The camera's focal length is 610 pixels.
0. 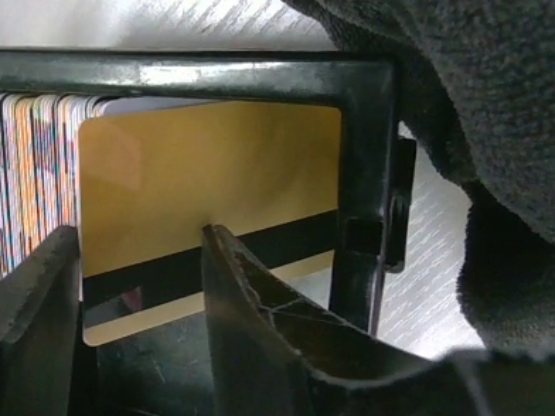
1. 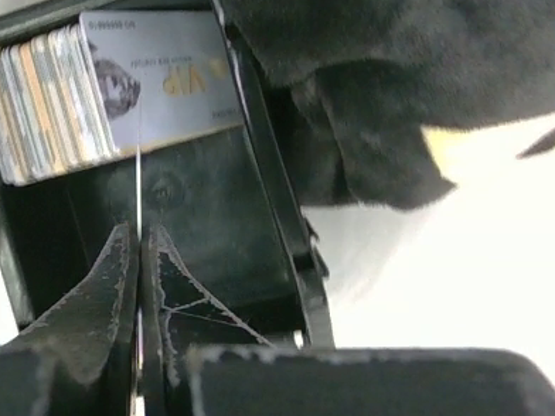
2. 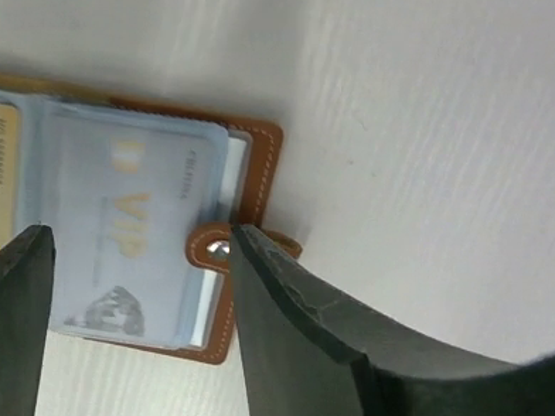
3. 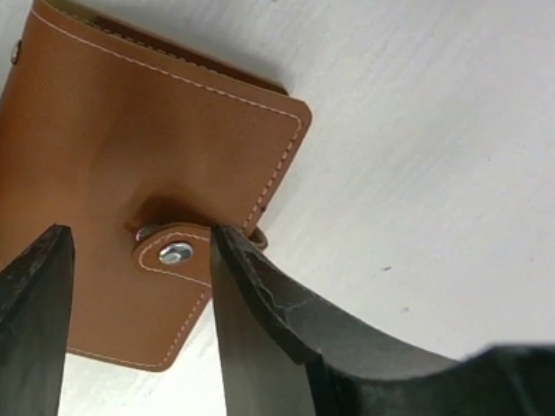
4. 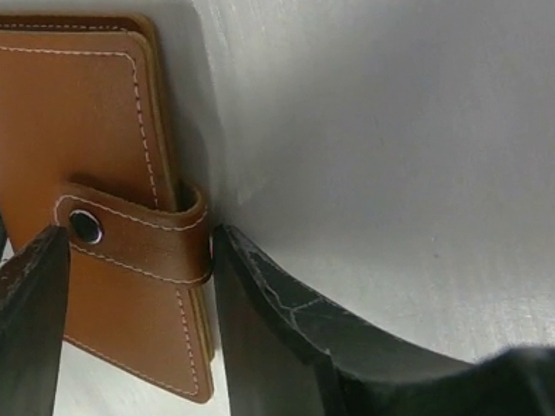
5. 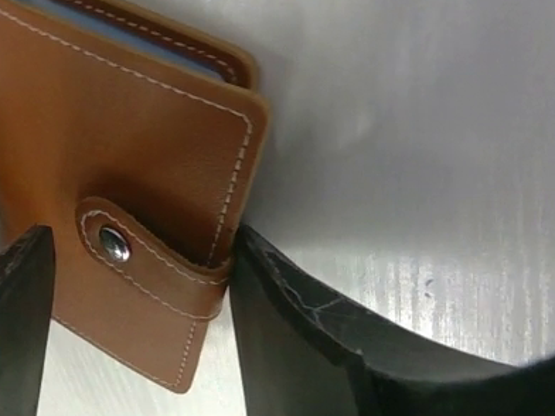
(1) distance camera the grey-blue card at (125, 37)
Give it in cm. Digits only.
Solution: 12.5
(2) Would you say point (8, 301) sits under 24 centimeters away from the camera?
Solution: yes
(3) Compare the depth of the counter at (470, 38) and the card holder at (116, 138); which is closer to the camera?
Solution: counter
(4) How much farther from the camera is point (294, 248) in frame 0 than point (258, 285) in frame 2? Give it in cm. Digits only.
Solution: 3.2
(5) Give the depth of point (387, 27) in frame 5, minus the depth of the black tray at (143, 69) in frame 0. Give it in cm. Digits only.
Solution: -2.1
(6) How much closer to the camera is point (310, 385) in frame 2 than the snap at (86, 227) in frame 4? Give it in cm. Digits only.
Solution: 7.3
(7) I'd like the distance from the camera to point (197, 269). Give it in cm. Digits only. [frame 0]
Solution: 13.8
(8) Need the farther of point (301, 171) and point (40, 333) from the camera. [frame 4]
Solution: point (301, 171)
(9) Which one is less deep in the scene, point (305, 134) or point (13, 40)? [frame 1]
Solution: point (13, 40)
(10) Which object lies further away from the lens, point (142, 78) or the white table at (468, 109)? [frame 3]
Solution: white table at (468, 109)
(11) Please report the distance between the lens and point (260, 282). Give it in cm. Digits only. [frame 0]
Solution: 10.6
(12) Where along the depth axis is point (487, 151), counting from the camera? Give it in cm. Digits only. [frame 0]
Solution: 10.7
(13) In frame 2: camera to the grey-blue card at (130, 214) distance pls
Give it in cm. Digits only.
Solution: 20.9
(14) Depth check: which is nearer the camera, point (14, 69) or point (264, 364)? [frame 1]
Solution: point (264, 364)
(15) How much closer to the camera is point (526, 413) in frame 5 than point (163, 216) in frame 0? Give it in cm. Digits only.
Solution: 8.6
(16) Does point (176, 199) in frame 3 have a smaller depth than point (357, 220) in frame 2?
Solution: yes
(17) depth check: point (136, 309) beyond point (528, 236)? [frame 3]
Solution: no
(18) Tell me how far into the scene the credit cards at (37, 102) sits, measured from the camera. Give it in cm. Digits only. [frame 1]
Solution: 22.5
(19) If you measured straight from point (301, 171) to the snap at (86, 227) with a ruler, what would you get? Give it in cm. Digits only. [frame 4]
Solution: 6.0
